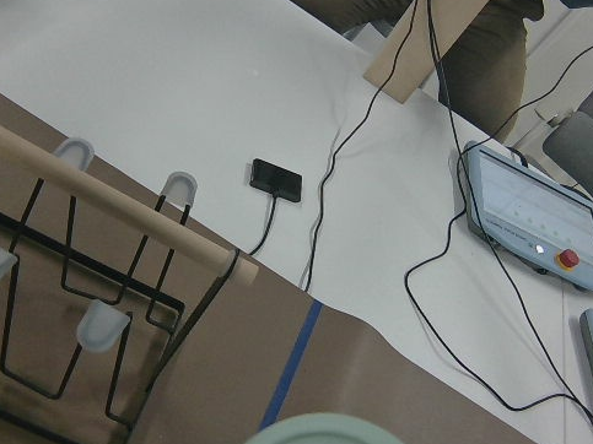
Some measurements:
[request] Say the depth of the spot at pixel (32,417). [centimeters] Answer in a sentence.
[reply] The range from the camera to the spot at pixel (32,417) is 38.0 centimeters.
[request] How much further away from here is the spot at pixel (187,70) than the spot at pixel (198,421), in centimeters? Answer in a sentence.
[reply] The distance from the camera to the spot at pixel (187,70) exceeds that to the spot at pixel (198,421) by 39.8 centimeters.
[request] Find which of the spot at pixel (46,10) and the spot at pixel (3,415) lies farther from the camera. Answer in a sentence.
[reply] As for the spot at pixel (46,10) and the spot at pixel (3,415), the farther away is the spot at pixel (46,10).
[request] For the spot at pixel (235,394) and the spot at pixel (176,178), which is farther from the camera? Answer in a sentence.
[reply] Between the spot at pixel (235,394) and the spot at pixel (176,178), the object deeper in the scene is the spot at pixel (235,394).
